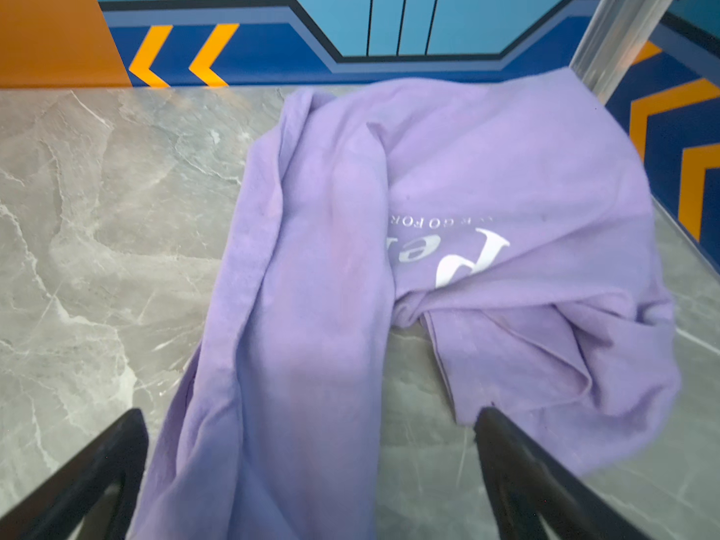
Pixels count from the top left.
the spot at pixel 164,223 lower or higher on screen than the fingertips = Higher
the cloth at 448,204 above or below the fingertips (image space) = Above
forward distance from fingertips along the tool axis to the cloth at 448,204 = 16.6 cm
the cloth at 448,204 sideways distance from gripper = Right 10.5 cm
